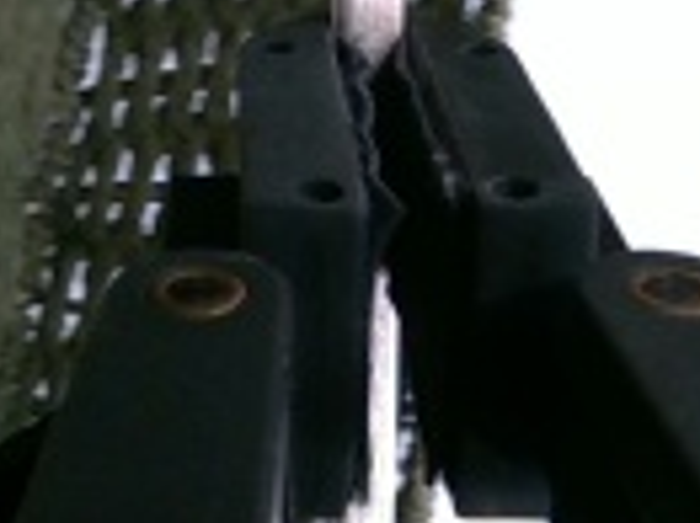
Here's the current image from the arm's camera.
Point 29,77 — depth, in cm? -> 25cm
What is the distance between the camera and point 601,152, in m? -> 0.47m
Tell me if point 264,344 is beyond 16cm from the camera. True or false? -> false
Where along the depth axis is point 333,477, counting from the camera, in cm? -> 9cm
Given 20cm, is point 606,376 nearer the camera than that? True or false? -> true
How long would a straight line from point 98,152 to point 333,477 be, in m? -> 0.18m
